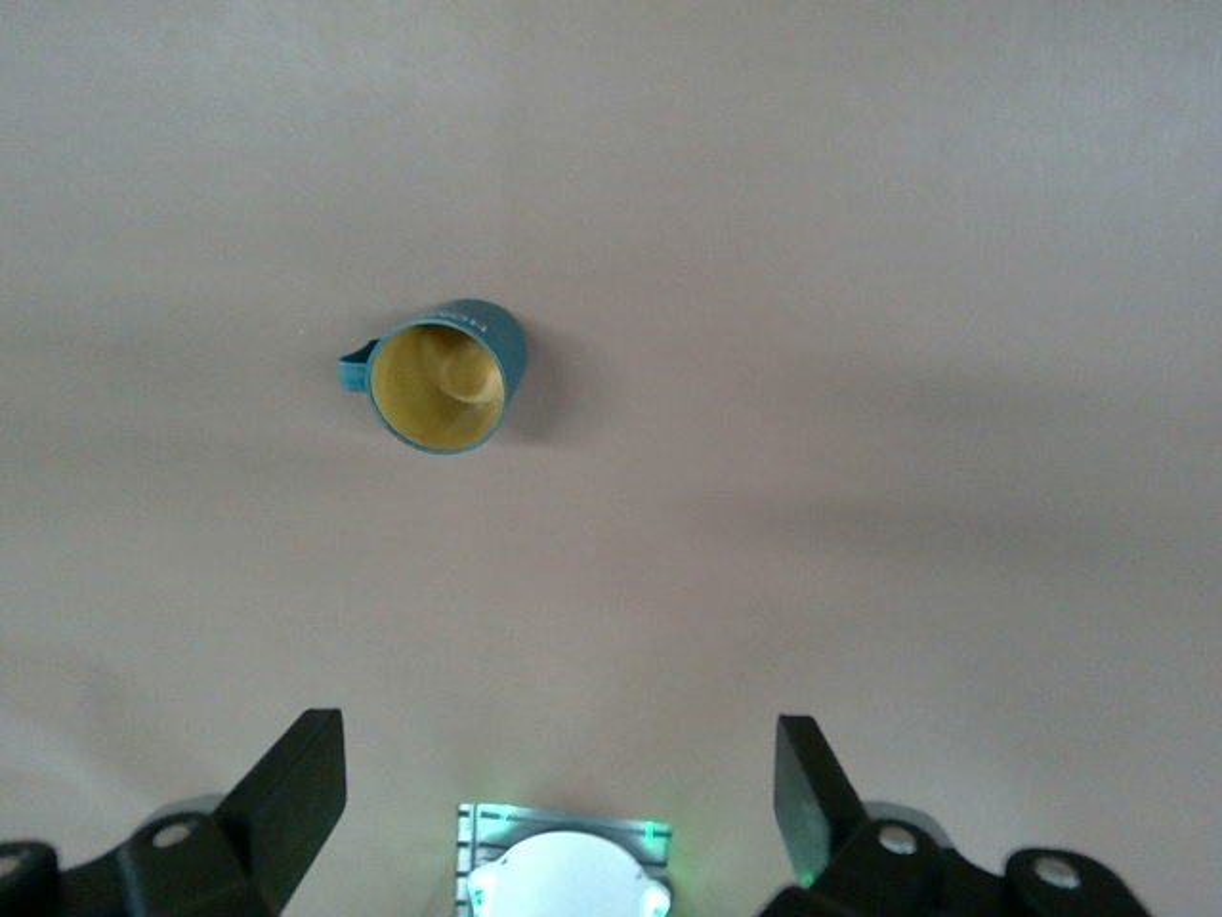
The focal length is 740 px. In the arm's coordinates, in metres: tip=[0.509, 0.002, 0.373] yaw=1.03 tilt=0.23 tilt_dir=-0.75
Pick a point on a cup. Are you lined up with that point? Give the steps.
Cup: at (440, 377)
Spot straight below the gripper: (620, 366)
Gap right in the image ≈ -0.128 m
Gap up in the image ≈ -0.007 m
Image right, in the arm's axes = (cos(yaw), sin(yaw)) = (cos(1.03), sin(1.03)) = (0.515, 0.857)
Image up, in the arm's axes = (-sin(yaw), cos(yaw)) = (-0.857, 0.515)
Move = gap right · image right + gap up · image up = -0.128 · (0.515, 0.857) + (-0.007) · (-0.857, 0.515) = (-0.060, -0.113) m
New position = tip + move = (0.509, 0.002) + (-0.060, -0.113) = (0.449, -0.111) m
Length of the move = √((-0.060)² + (-0.113)²) = 0.128 m
Lined up (within 0.02 m)? 0.128 ≥ 0.02, so no
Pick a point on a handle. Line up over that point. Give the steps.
Handle: at (354, 367)
Spot straight below the gripper: (620, 366)
Gap right in the image ≈ -0.157 m
Gap up in the image ≈ 0.017 m
Image right, in the arm's axes = (cos(yaw), sin(yaw)) = (cos(1.03), sin(1.03)) = (0.515, 0.857)
Image up, in the arm's axes = (-sin(yaw), cos(yaw)) = (-0.857, 0.515)
Move = gap right · image right + gap up · image up = -0.157 · (0.515, 0.857) + 0.017 · (-0.857, 0.515) = (-0.095, -0.126) m
New position = tip + move = (0.509, 0.002) + (-0.095, -0.126) = (0.414, -0.124) m
Length of the move = √((-0.095)² + (-0.126)²) = 0.158 m
Lined up before moving (within 0.02 m)? 0.158 ≥ 0.02, so no
